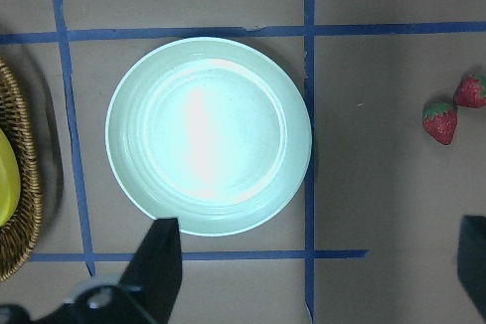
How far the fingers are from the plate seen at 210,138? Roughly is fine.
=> 0.32m.
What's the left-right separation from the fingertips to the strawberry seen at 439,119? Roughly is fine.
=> 0.13m right.
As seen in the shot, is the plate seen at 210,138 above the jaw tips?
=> Yes.
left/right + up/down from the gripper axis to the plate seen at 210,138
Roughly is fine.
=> 0.09m left, 0.05m down.
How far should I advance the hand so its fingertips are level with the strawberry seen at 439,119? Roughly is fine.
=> 0.28m.
